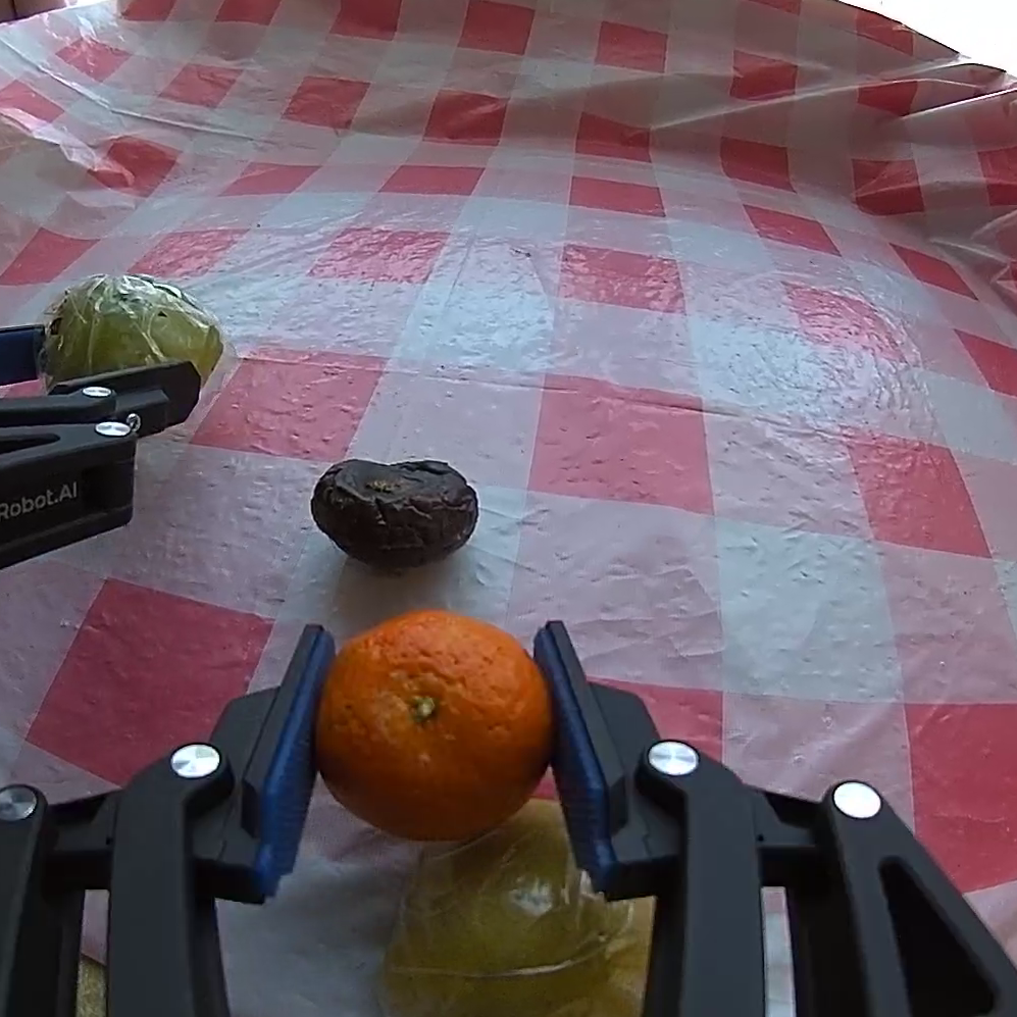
Input: When the dark fruit at x=408, y=513 is spotted before the big yellow-green plastic-wrapped round fruit at x=124, y=320 during a straight side-to-side glance across the photo, toward which side, right or left, is the glance moving?
Output: left
Input: If the arm must stay on the far side of the big yellow-green plastic-wrapped round fruit at x=124, y=320 from the orange at x=437, y=711, which side of the big yellow-green plastic-wrapped round fruit at x=124, y=320 should it be on, right or left?
Output: left
